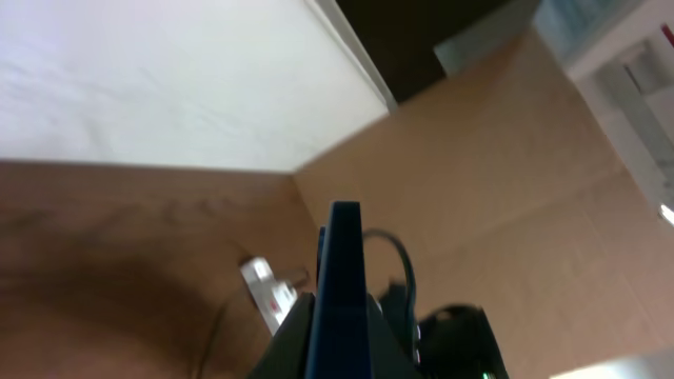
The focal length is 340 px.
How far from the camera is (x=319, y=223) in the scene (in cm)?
106.0

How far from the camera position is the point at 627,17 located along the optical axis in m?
2.24

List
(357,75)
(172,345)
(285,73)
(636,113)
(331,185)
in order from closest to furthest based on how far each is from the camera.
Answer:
(172,345) → (285,73) → (357,75) → (331,185) → (636,113)

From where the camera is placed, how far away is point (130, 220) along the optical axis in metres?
0.47

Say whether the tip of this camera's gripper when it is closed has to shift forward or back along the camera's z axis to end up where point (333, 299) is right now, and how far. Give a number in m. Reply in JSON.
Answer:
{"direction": "back", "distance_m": 0.023}

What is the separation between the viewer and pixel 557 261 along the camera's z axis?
2.760 ft

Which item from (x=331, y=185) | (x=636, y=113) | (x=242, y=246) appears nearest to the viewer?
(x=242, y=246)

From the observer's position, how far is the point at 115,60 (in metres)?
0.32

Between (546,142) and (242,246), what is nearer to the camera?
(242,246)

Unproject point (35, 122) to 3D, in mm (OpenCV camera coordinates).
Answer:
(-307, -68, 342)

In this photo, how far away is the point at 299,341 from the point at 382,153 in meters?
0.93

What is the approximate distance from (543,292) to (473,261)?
17.9 centimetres

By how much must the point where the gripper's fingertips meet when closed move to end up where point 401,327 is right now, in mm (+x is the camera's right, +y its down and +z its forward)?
(48, 72, 166)

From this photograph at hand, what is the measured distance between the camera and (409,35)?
0.87m

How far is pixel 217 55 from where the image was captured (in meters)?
0.38

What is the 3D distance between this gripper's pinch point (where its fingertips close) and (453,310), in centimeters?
21.2

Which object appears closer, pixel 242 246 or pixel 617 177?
pixel 242 246

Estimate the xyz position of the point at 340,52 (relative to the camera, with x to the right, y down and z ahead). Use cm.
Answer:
(0.1, -20.9, 51.6)

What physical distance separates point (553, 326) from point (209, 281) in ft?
2.70

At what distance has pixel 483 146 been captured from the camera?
88.8 cm

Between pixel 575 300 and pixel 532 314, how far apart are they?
0.341ft

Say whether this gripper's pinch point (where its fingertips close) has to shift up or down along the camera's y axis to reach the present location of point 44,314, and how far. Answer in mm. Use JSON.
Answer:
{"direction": "down", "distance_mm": 88}

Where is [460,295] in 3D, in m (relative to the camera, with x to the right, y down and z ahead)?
(0.326, 0.283, 0.919)

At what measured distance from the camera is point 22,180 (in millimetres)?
373

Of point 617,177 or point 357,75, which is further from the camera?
point 617,177

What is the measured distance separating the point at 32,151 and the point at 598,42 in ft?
10.56

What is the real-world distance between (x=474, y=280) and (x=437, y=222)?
0.18 meters
